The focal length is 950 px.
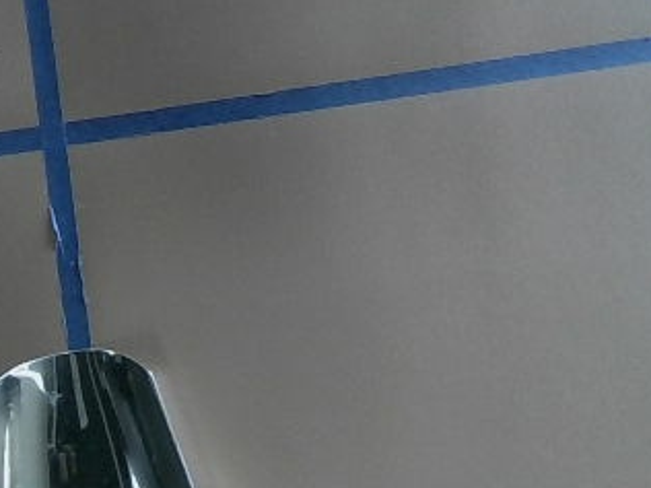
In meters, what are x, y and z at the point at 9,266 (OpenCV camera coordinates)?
(-0.130, 0.009, 0.383)

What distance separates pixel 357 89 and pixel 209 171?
0.069m

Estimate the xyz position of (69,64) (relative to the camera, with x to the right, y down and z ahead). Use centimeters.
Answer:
(-10.6, -7.4, 39.3)

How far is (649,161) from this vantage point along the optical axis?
1.311ft

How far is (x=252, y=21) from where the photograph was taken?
398mm

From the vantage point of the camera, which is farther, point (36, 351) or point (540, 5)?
point (540, 5)

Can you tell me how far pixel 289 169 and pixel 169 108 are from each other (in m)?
0.056

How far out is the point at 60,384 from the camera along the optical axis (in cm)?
36.6

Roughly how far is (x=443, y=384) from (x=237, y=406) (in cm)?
8.4

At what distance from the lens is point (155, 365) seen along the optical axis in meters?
0.381

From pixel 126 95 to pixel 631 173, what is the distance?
20.8cm

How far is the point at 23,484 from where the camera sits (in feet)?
1.146

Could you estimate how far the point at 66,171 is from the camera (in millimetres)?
388

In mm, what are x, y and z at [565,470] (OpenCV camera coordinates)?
(96, 91, 385)

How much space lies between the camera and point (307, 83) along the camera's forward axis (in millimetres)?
396

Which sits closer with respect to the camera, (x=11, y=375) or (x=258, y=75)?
(x=11, y=375)

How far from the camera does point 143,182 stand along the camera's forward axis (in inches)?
15.31

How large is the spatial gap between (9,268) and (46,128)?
0.060 m

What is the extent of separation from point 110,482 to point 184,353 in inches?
2.37

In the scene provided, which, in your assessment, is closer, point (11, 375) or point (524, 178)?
point (11, 375)

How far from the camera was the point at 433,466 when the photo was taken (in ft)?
1.256
